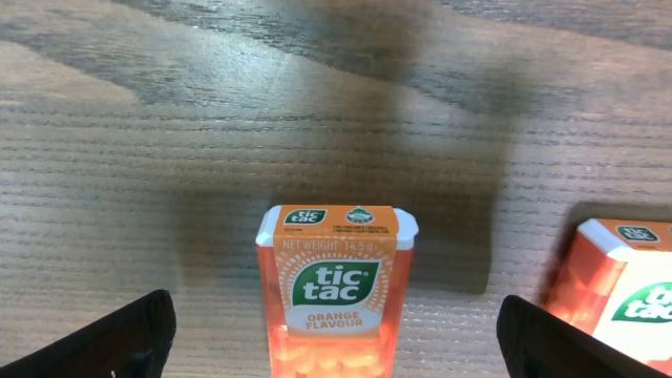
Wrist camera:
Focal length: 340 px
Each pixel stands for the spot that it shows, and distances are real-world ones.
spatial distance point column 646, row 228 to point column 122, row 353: 13.7 centimetres
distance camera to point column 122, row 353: 8.1 centimetres
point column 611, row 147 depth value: 8.4 centimetres
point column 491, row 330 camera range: 11.0 centimetres
